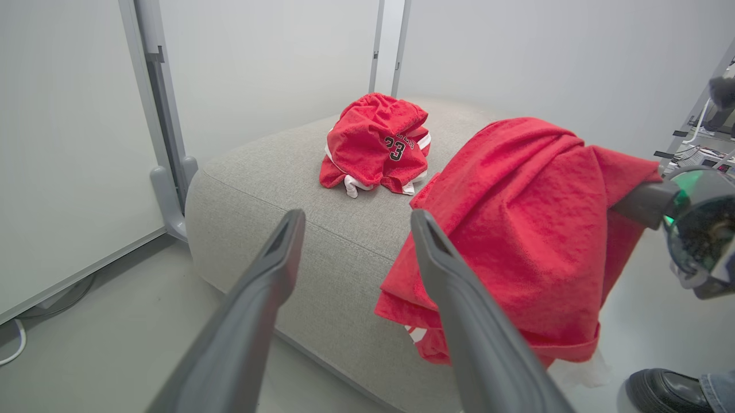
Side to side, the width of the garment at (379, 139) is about 0.149 m.
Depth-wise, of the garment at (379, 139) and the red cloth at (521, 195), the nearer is the red cloth.
